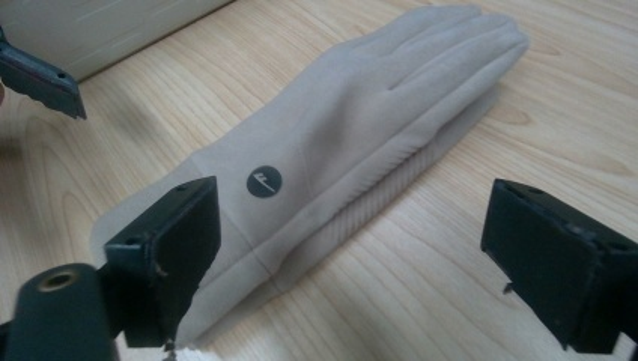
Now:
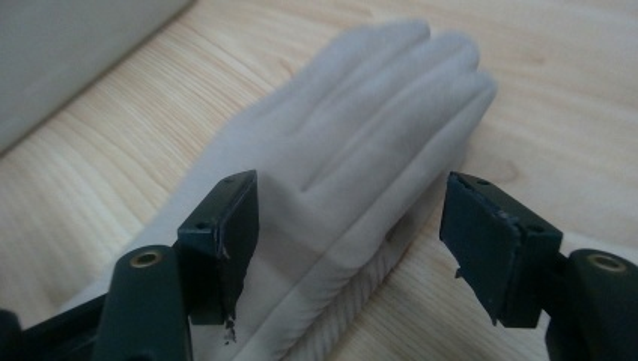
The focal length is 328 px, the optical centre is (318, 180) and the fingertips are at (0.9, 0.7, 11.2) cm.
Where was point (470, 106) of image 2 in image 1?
[510, 51]
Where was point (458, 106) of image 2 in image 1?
[501, 51]
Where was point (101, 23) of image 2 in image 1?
out of view
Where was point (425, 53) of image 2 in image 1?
[478, 23]
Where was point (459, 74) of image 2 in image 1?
[505, 32]
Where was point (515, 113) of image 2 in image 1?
[533, 84]
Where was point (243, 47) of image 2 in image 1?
[325, 12]
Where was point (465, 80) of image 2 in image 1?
[509, 35]
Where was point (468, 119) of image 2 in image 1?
[507, 61]
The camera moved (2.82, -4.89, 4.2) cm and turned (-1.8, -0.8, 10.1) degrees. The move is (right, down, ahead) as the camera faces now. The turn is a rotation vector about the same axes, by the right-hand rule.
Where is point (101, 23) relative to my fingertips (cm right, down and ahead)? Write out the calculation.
In image 1: out of view, so can't triangulate
Estimated depth ≈ 20.9 cm
Right of the camera ≈ -14.0 cm
Down from the camera ≈ -10.1 cm
Offset = (right, down, depth) - fingertips = (-14.0, -10.1, 20.9) - (0.9, 0.7, 11.2) = (-14.9, -10.8, 9.7) cm
If I closed now, would that point be between the fingertips? no
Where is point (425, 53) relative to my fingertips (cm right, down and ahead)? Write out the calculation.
In image 1: (478, 23)
Lens distortion: small
Corrected for the turn = (478, 23) rotated by (1.8, 0.8, -10.1) degrees = (455, -18)
Disparity in y = -18 - 53 = -71 px
Pixels from centre = -18 - 180 = -198 px
Depth = (focal length × move down - pixels from centre × move ahead) / disparity = (328 × (-4.89) - (-198) × 4.2) / (-71) = (-1603.92 - (-831.6)) / (-71) = -772.32 / (-71) = 10.9 cm
Right of the camera = (x - centre x) × depth / focal length = (425 - 318) × 10.9 / 328 = 3.6 cm
Down from the camera = (y - centre y) × depth / focal length = (53 - 180) × 10.9 / 328 = -4.2 cm
Offset = (right, down, depth) - fingertips = (3.6, -4.2, 10.9) - (0.9, 0.7, 11.2) = (2.7, -4.9, -0.3) cm
If I closed now, would that point be between the fingertips? no
